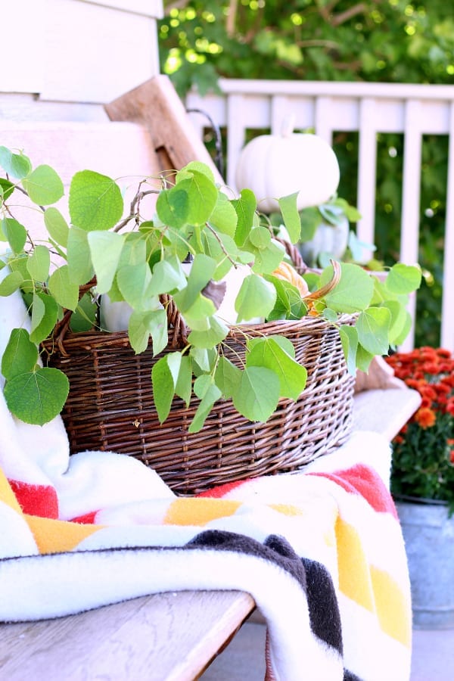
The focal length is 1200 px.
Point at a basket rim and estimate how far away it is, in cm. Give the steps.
Pixel: (232, 331)
Opposite edges: (41, 343), (355, 318)
Apparent size = √((355 − 41)² + (343 − 318)²) = 315 px
True size ≈ 46.1 cm
Distance from the camera = focal length × true size / apparent size = 1200 × 46.1 / 315 = 175.6 cm
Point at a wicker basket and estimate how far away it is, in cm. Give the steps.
Pixel: (224, 430)
Opposite edges: (65, 407), (351, 412)
Apparent size = √((351 − 65)² + (412 − 407)²) = 286 px
True size ≈ 43.5 cm
Distance from the camera = focal length × true size / apparent size = 1200 × 43.5 / 286 = 182.5 cm
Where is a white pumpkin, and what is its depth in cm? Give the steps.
Pixel: (288, 169)
Opposite edges: (236, 168), (339, 171)
Apparent size = √((339 − 236)² + (171 − 168)²) = 103 px
True size ≈ 24.1 cm
Distance from the camera = focal length × true size / apparent size = 1200 × 24.1 / 103 = 280.8 cm
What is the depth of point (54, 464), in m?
1.770
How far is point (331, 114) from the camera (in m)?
3.836
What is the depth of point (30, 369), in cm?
172.3
